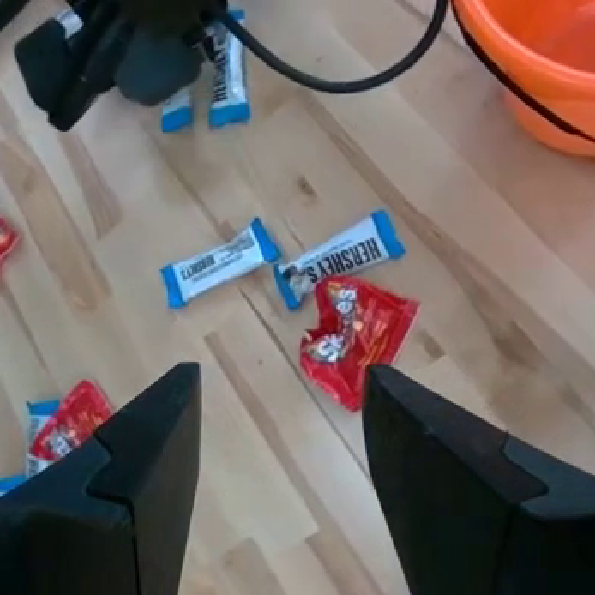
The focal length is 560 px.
**I need to know whether the red packet at [354, 340] is less than 20 cm from the hand's fingertips. (yes/no)**
No

